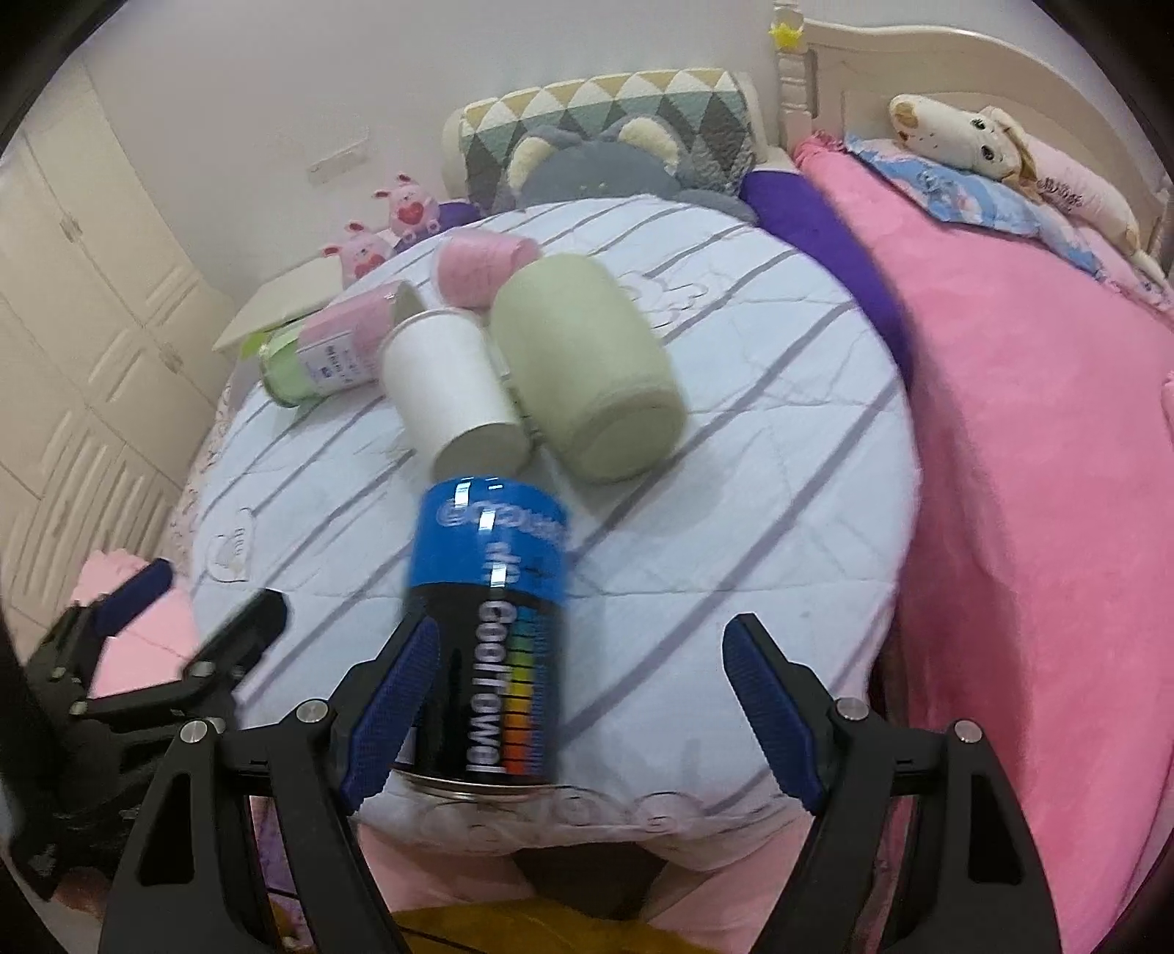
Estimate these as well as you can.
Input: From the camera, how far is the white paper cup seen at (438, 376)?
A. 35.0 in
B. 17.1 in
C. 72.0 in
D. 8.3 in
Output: D
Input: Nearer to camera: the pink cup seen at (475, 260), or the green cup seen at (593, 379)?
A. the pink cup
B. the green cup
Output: B
